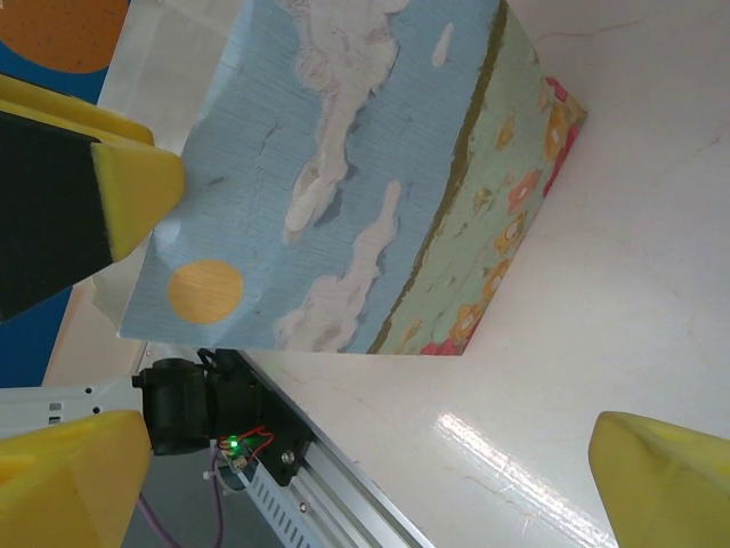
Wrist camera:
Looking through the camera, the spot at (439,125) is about 21.7 centimetres away.
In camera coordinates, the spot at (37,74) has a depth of 51.8 centimetres.
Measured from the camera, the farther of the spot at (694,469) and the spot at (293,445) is the spot at (293,445).
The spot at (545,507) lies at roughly 30.7 centimetres from the camera.
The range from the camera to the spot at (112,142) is 12.5 centimetres.
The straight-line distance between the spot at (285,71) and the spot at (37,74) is 53.4 centimetres.
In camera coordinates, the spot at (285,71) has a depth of 15.2 centimetres.
